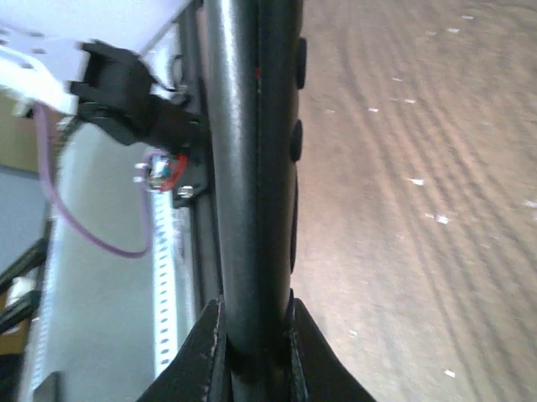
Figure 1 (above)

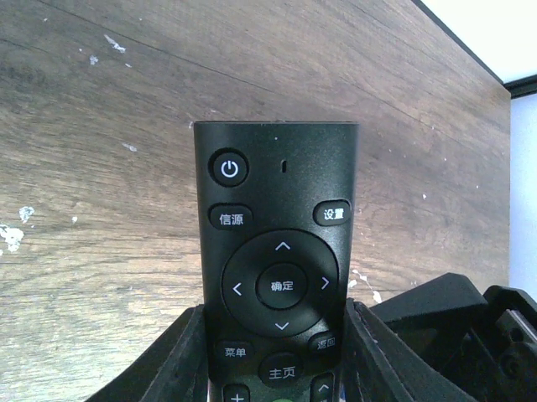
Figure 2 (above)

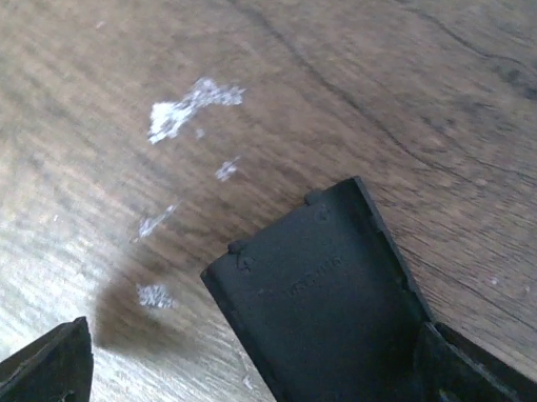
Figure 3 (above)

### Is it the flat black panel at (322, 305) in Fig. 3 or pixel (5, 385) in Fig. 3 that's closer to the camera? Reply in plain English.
Pretty sure it's pixel (5, 385) in Fig. 3.

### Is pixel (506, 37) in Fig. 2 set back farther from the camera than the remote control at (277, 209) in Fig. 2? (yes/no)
yes

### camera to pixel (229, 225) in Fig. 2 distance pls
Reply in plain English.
Looks like 7.6 cm.

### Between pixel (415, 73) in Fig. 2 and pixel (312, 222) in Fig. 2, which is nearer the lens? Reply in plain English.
Pretty sure it's pixel (312, 222) in Fig. 2.

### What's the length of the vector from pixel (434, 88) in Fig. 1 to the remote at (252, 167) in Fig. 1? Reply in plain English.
About 24.3 cm.

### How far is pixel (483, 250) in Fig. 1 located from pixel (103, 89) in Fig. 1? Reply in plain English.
It's about 35.5 cm.

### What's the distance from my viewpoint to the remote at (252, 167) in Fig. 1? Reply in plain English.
5.8 cm from the camera.

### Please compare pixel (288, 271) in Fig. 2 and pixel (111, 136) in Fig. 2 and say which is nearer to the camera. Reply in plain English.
Pixel (288, 271) in Fig. 2 sits closer.

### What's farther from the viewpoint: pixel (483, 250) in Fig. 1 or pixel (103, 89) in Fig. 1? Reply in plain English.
Pixel (103, 89) in Fig. 1 is more distant.

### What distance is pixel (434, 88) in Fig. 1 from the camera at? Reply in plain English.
Looks like 24.8 cm.

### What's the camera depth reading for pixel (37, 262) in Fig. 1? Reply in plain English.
That's 69.6 cm.

